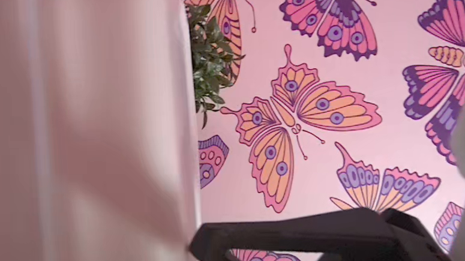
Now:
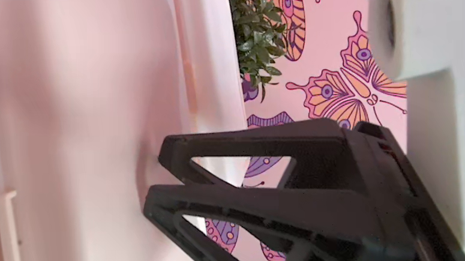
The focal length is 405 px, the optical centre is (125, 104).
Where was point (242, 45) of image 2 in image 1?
[195, 74]
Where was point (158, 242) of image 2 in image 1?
out of view
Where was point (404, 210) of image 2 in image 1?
out of view
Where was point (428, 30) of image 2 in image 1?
out of view
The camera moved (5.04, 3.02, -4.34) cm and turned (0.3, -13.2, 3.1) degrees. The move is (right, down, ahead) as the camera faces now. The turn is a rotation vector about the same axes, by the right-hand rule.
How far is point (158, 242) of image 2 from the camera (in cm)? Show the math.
In image 1: out of view, so can't triangulate
Depth by eye ≈ 18.2 cm
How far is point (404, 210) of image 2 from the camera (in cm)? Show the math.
In image 1: out of view, so can't triangulate
Depth by eye ≈ 14.4 cm
